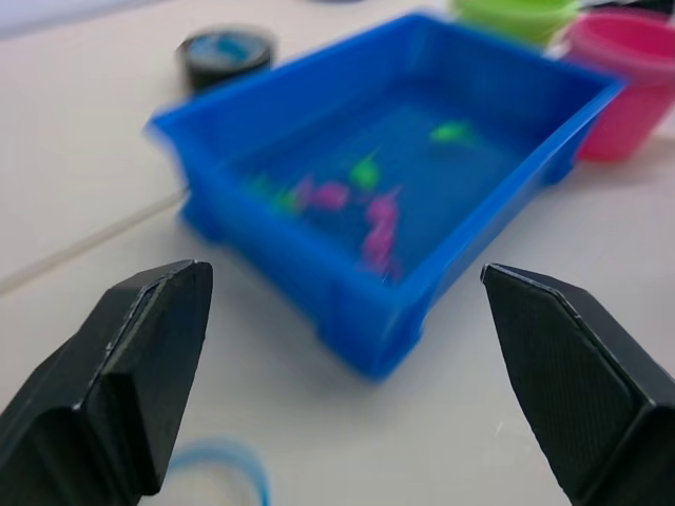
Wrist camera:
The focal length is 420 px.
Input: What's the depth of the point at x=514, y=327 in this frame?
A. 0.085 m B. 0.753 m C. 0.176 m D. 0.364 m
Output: A. 0.085 m
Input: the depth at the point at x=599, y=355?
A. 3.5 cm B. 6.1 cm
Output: B. 6.1 cm
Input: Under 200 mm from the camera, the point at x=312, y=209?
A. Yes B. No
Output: B. No
